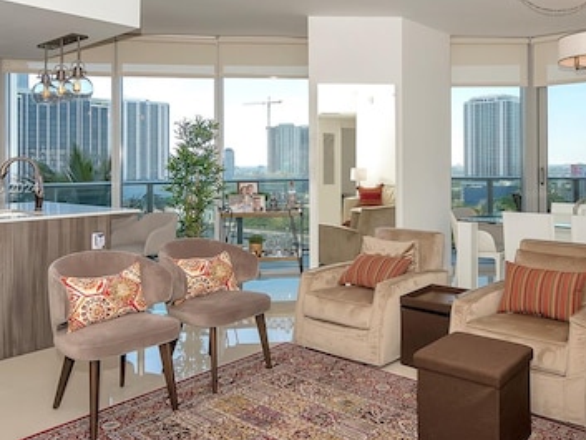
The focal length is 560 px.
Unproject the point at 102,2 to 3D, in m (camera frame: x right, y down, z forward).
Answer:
(-1.45, -1.68, 4.44)

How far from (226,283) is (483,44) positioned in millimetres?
4421

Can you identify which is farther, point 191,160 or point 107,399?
point 191,160

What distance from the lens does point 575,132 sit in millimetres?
6161

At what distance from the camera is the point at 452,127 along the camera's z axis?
6391 mm

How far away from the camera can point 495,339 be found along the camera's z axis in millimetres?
2734

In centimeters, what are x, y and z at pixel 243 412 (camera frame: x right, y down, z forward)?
(-25, 101, 309)

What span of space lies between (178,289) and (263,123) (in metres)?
3.63

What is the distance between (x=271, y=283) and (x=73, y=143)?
275cm

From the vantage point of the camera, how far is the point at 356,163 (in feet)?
18.3

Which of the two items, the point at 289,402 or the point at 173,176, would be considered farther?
the point at 173,176

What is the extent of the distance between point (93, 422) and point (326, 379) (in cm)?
129

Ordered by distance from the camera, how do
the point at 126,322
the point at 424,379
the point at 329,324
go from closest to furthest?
the point at 424,379
the point at 126,322
the point at 329,324

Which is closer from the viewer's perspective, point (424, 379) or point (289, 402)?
point (424, 379)

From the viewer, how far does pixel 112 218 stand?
4886mm

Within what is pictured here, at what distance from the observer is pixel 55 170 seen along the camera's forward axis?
6700 mm

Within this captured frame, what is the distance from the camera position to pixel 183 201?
242 inches

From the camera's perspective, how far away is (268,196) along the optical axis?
6.75 metres

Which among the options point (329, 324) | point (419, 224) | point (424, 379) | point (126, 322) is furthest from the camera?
point (419, 224)

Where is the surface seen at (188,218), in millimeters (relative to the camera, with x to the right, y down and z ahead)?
(-1076, -29, 6115)

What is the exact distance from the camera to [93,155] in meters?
6.71

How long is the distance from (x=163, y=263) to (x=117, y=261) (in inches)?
11.5

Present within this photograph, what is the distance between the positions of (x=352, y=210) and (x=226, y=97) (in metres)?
2.20
